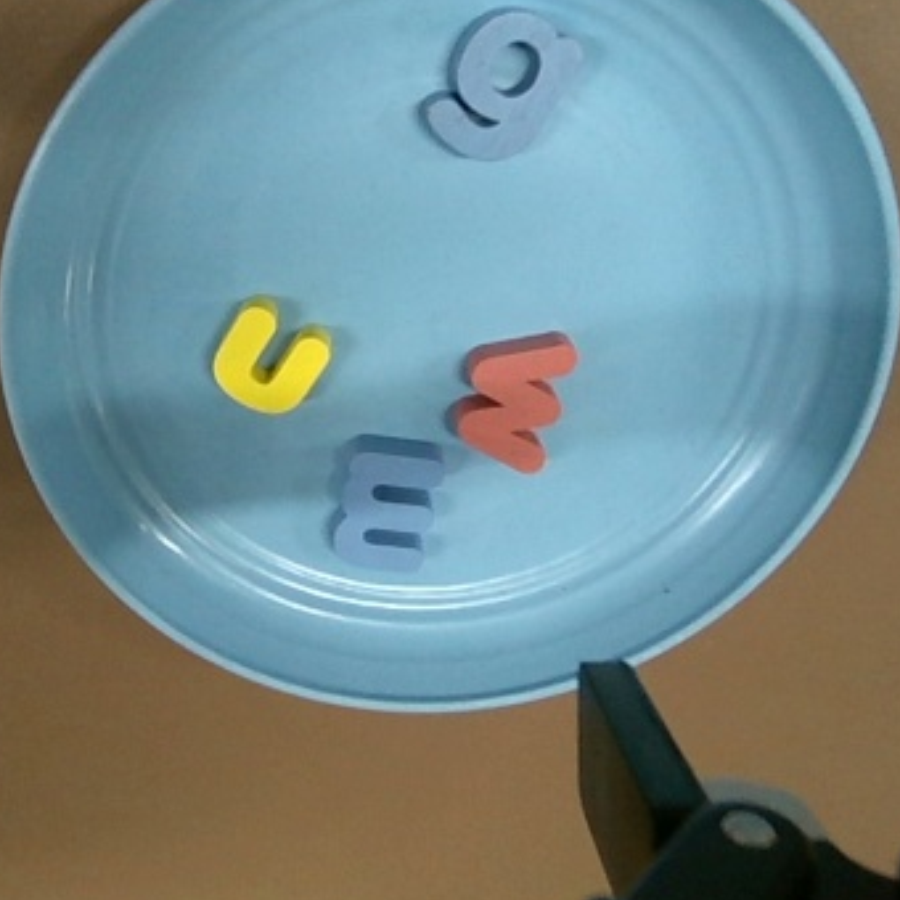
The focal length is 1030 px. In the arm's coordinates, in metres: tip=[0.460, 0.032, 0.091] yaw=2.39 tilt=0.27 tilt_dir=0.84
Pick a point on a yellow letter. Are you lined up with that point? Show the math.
Yellow letter: at (247, 363)
Spot straight below the gripper: (295, 406)
Error right in the picture ~ -0.012 m
Error up in the picture ~ 0.015 m
Picture right, in the arm's axes = (cos(yaw), sin(yaw)) = (cos(2.39), sin(2.39)) = (-0.731, 0.683)
Picture up, in the arm's axes = (-sin(yaw), cos(yaw)) = (-0.683, -0.731)
Move = error right * picture right + error up * picture up = -0.012 * (-0.731, 0.683) + 0.015 * (-0.683, -0.731) = (-0.001, -0.019) m
Goal = tip + move = (0.460, 0.032) + (-0.001, -0.019) = (0.459, 0.013) m
Distance to move = sqrt((-0.001)**2 + (-0.019)**2) = 0.019 m
Lined up (within 0.02 m)? 0.019 < 0.02, so yes
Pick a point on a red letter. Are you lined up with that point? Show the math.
Red letter: at (514, 398)
Spot straight below the gripper: (295, 406)
Error right in the picture ~ 0.052 m
Error up in the picture ~ 0.005 m
Picture right, in the arm's axes = (cos(yaw), sin(yaw)) = (cos(2.39), sin(2.39)) = (-0.731, 0.683)
Picture up, in the arm's axes = (-sin(yaw), cos(yaw)) = (-0.683, -0.731)
Move = error right * picture right + error up * picture up = 0.052 * (-0.731, 0.683) + 0.005 * (-0.683, -0.731) = (-0.041, 0.032) m
Goal = tip + move = (0.460, 0.032) + (-0.041, 0.032) = (0.419, 0.064) m
Distance to move = sqrt((-0.041)**2 + 0.032**2) = 0.052 m
Lined up (within 0.02 m)? 0.052 >= 0.02, so no
